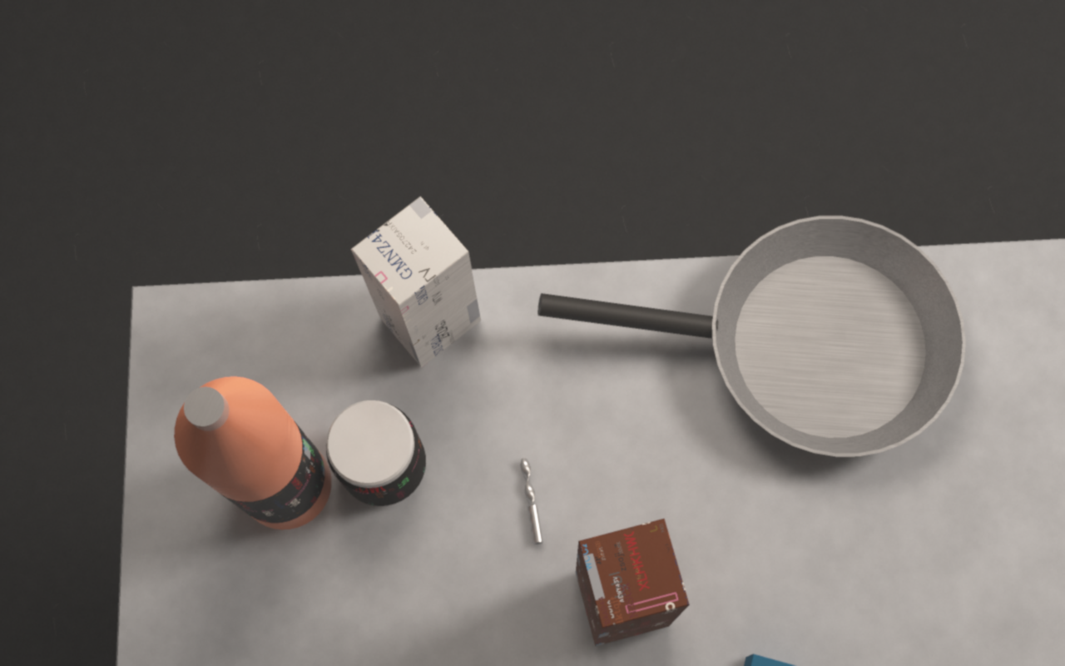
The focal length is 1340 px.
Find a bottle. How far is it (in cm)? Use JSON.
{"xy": [252, 453], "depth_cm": 103.7}
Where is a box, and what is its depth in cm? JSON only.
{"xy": [419, 280], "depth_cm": 113.5}
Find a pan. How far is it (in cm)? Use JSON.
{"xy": [822, 334], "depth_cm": 131.4}
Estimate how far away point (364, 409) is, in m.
1.205
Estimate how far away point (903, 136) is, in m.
2.168
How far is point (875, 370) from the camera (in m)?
1.303
